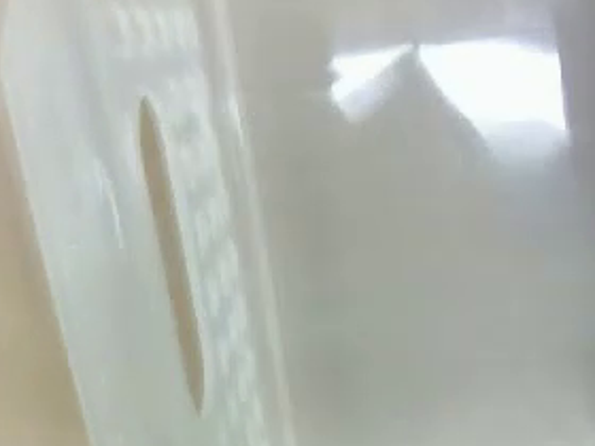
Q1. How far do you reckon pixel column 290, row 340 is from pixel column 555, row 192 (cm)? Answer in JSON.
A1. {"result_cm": 7}

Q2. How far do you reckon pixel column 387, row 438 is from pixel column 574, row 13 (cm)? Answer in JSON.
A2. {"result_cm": 12}

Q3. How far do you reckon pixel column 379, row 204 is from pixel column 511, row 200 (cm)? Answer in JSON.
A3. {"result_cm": 3}

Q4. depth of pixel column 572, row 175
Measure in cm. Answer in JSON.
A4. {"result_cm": 18}

